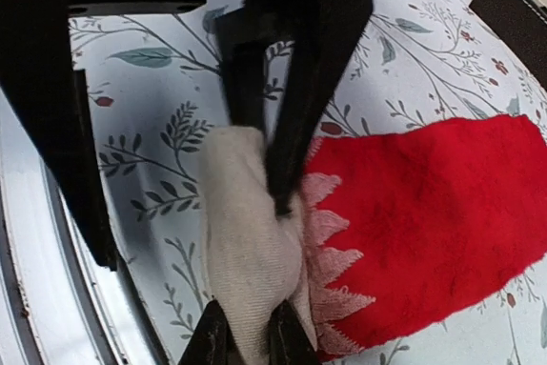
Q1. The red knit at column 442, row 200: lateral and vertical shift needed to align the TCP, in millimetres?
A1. right: 83 mm, up: 15 mm

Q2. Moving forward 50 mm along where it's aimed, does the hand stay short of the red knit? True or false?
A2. false

